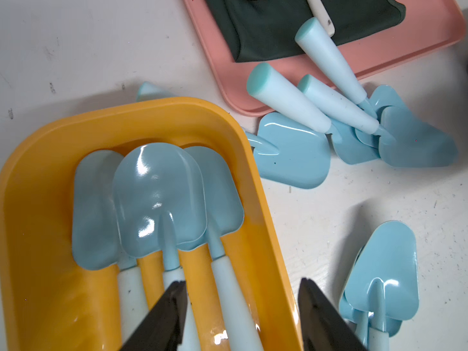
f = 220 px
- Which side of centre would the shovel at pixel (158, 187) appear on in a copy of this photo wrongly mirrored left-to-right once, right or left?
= right
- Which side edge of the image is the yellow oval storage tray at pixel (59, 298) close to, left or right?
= left
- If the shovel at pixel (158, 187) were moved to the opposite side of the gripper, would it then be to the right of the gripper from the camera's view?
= yes
